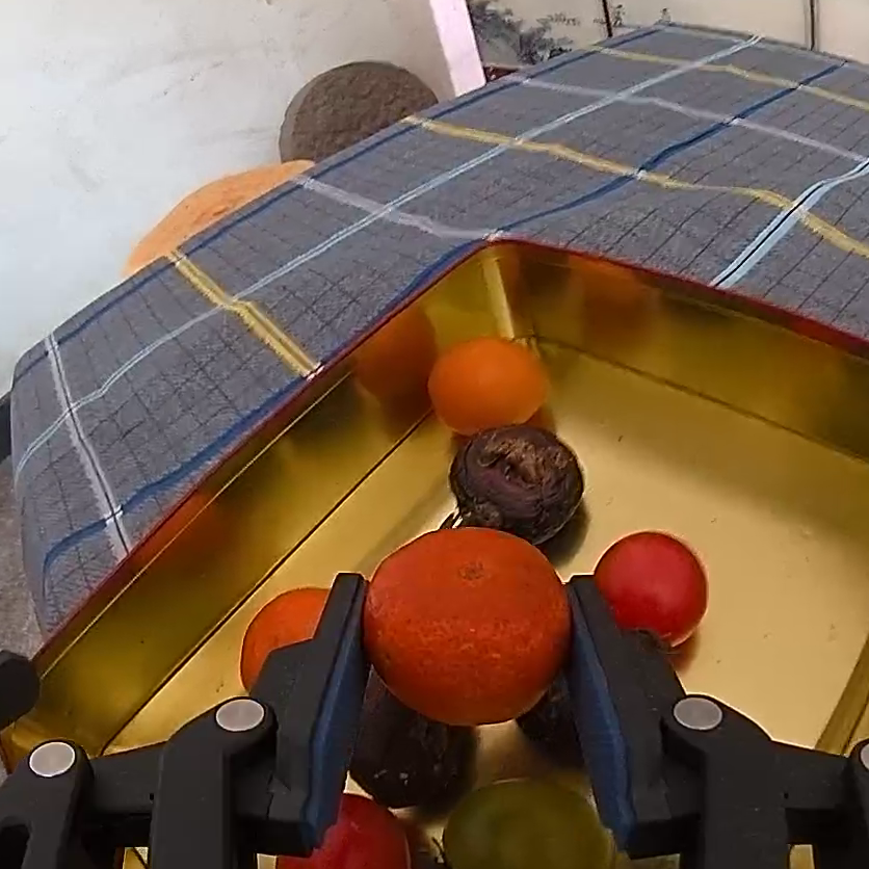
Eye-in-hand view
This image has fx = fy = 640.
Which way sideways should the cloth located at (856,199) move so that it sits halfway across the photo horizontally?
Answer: left
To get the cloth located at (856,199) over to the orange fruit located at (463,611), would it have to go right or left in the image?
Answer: left
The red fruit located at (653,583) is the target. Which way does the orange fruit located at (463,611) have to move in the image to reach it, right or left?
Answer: right
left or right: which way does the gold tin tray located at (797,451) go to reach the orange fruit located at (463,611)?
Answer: left
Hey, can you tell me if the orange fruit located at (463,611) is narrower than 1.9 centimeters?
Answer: no
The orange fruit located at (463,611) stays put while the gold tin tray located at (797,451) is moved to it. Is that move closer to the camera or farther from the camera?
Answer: closer
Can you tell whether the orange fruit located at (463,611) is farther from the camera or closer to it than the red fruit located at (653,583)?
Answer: closer
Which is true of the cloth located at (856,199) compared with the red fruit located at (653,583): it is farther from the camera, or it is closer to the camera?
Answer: farther
